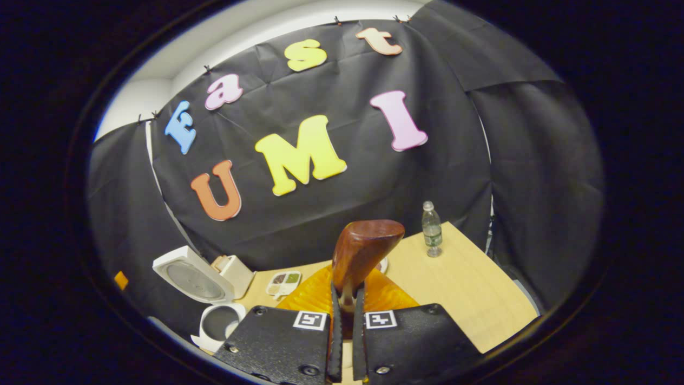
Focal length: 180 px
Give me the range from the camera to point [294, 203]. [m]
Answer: 0.766 m.
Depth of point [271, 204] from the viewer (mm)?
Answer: 766 mm.
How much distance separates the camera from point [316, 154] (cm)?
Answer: 73.0 cm.
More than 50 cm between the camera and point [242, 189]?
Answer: Yes.
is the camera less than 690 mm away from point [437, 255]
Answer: Yes.
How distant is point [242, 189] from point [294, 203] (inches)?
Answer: 11.0 in.
